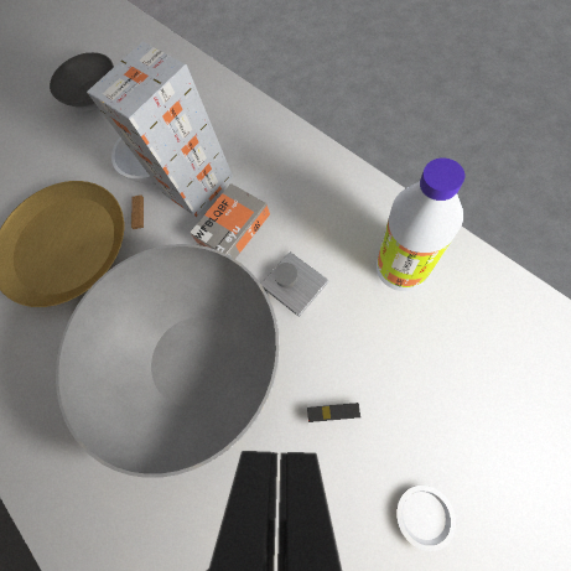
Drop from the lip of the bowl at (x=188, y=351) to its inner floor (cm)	8
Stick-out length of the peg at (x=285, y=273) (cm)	1
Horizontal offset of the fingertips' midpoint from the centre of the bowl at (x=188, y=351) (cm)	16
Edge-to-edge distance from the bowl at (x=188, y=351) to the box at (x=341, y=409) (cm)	5
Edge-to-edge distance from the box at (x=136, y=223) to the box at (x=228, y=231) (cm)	8
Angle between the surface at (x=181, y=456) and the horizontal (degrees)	60
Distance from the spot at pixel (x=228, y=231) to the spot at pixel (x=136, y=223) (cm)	14
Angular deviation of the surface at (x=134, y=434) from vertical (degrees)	40
